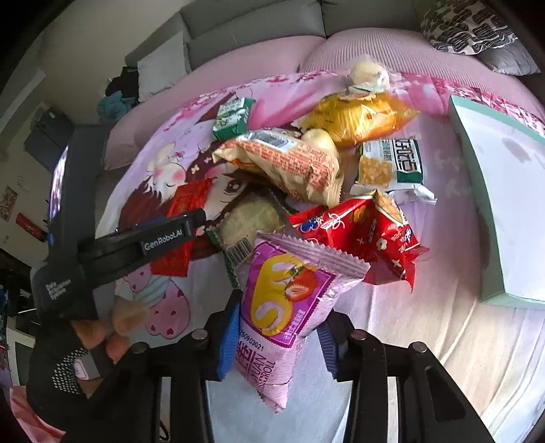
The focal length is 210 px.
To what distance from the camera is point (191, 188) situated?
0.223 metres

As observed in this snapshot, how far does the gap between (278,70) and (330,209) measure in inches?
19.84

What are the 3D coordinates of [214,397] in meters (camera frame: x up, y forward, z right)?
(-0.126, 0.127, -0.050)

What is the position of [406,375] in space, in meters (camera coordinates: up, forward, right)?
(-0.052, 0.057, 0.050)

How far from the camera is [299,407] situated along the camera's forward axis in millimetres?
108

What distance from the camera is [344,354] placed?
0.069 m

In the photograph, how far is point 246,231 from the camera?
0.529 feet

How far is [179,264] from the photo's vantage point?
188 millimetres

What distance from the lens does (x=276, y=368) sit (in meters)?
0.089

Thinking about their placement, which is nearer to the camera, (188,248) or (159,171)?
(188,248)

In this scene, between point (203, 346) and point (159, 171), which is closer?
point (203, 346)

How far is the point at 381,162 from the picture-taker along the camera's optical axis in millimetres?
138

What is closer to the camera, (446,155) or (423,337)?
(423,337)

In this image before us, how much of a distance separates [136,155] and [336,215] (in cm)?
111.3

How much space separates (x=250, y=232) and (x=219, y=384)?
12.5cm

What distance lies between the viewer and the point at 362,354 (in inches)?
2.50

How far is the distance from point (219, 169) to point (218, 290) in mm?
146

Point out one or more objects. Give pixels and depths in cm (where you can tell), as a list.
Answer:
- mint-edged white box (493,204)
- pink strawberry roll packet (282,306): 8.8 cm
- beige-orange bag (290,163): 13.4 cm
- green-white cracker pack (391,163): 13.3 cm
- yellow bag (358,119): 14.6 cm
- red packet (184,204): 21.5 cm
